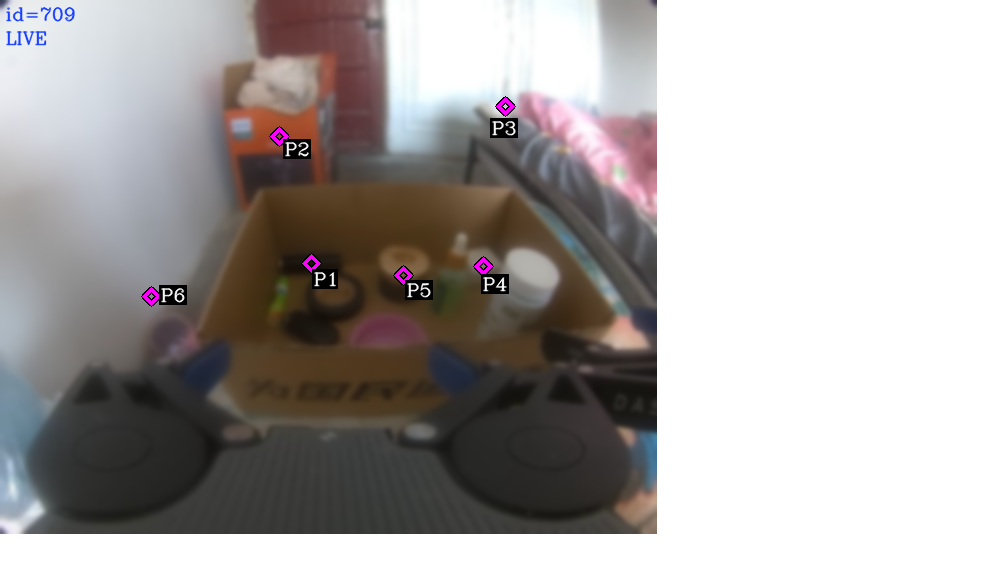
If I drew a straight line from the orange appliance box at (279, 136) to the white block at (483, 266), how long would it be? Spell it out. one hundred eight centimetres
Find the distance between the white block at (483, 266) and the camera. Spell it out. thirty-four centimetres
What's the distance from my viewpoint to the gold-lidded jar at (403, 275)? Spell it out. thirty-one centimetres
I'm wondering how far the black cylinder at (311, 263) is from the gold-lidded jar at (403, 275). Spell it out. twelve centimetres
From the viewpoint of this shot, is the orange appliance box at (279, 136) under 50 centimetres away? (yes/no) no
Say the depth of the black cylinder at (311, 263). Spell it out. thirty-seven centimetres
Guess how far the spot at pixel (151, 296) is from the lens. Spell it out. eighty-eight centimetres
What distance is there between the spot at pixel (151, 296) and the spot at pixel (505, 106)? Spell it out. one hundred forty-eight centimetres
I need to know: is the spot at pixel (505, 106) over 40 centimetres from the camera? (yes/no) yes
